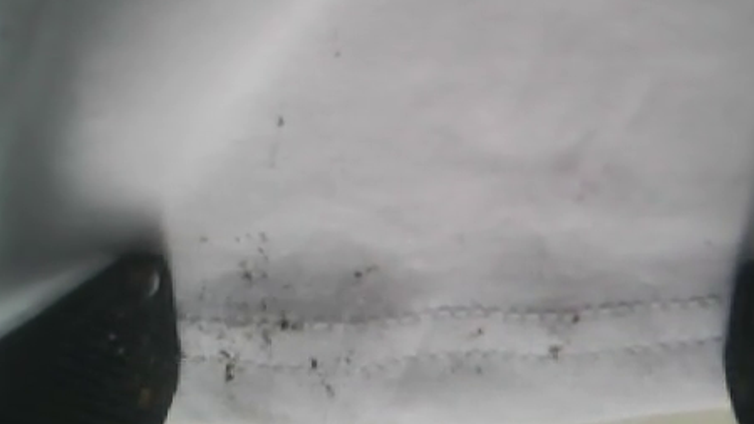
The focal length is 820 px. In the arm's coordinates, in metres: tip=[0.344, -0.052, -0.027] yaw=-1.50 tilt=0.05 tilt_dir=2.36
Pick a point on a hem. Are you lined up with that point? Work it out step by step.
Hem: pixel (471, 332)
Spot straight below the gripper: (447, 309)
Offset right in the picture: about 0.004 m
Offset up in the picture: about 0.001 m
Picture right, in the arm's axes = (cos(yaw), sin(yaw)) = (cos(-1.50), sin(-1.50)) = (0.071, -0.997)
Picture up, in the arm's axes = (-sin(yaw), cos(yaw)) = (0.997, 0.071)
Move = offset right * picture right + offset up * picture up = 0.004 * (0.071, -0.997) + 0.001 * (0.997, 0.071) = (0.001, -0.004) m
Target = tip + move = (0.344, -0.052) + (0.001, -0.004) = (0.345, -0.056) m
Distance to move = sqrt(0.001^2 + (-0.004)^2) = 0.004 m
Lined up (within 0.02 m)? 0.004 < 0.02, so yes
